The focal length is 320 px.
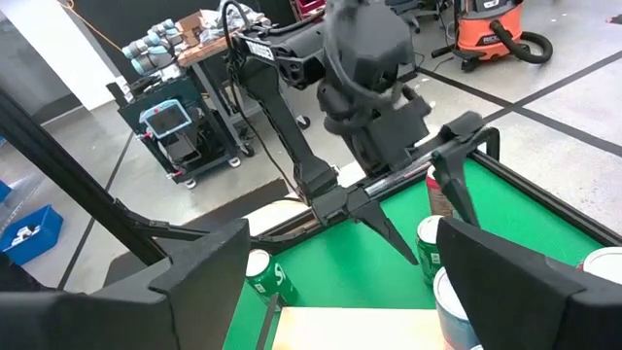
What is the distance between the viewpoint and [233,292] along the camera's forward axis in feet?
0.293

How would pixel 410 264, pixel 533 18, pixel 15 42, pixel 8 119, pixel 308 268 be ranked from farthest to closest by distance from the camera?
pixel 15 42, pixel 533 18, pixel 308 268, pixel 410 264, pixel 8 119

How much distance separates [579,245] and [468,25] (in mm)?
2587

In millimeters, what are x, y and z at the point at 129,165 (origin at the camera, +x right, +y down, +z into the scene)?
(-2176, -131, 3709)

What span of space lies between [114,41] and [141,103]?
1870mm

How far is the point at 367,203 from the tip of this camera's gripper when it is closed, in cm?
19.5

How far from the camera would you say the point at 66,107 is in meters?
4.916

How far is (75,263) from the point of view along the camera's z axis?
2554 millimetres

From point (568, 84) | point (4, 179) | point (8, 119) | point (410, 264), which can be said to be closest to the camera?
point (8, 119)

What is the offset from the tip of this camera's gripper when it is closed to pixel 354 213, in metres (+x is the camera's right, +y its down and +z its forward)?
(0.030, 0.016, 0.190)

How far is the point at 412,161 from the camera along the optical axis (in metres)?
0.309

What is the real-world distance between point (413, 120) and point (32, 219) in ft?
13.163

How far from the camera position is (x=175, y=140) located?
2.664 meters

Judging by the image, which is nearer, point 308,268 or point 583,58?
point 308,268

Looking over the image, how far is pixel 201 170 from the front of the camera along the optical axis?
9.276 feet

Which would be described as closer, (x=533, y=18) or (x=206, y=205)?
(x=206, y=205)

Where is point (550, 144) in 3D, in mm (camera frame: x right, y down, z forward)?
(1376, -187, 1783)

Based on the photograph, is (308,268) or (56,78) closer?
(308,268)

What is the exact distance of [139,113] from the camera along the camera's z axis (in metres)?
2.371

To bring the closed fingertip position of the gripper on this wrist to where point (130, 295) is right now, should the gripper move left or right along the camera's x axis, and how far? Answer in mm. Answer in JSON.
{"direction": "left", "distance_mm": 44}

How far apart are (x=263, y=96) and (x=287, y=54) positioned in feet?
0.745

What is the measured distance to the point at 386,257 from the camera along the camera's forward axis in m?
0.620

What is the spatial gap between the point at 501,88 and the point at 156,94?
8.540 feet

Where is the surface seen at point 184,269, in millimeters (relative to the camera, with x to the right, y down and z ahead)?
(-27, 20, 67)

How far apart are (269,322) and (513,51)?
2840mm

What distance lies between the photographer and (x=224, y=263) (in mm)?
82

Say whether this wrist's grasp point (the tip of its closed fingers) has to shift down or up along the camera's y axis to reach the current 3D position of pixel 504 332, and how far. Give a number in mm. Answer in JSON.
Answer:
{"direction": "down", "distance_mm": 19}
